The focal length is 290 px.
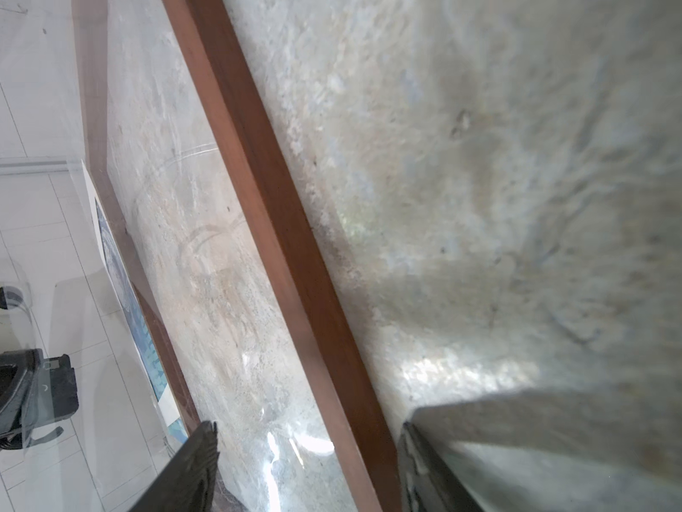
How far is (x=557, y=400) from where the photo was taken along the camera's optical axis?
6.5 cm

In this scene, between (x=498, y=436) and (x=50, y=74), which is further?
(x=50, y=74)

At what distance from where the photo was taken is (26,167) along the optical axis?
25.39 inches

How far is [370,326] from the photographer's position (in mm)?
97

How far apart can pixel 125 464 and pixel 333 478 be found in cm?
85.9

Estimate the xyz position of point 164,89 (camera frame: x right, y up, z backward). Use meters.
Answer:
(-0.103, 0.090, -0.162)

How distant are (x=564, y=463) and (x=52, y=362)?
407mm

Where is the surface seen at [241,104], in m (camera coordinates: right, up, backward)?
(-0.037, 0.052, -0.105)

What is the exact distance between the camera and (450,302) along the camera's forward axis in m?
0.076

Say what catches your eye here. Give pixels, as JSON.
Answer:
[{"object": "clear sheet", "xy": [49, 248]}]

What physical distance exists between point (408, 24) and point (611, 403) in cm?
8.3

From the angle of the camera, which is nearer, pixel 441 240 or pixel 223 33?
pixel 441 240

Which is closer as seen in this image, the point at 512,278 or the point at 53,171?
the point at 512,278

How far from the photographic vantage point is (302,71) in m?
0.091

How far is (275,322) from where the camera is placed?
0.140 metres

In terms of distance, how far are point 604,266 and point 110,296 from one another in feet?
3.122

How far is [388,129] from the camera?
77 mm

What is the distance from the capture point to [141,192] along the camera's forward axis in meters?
0.251
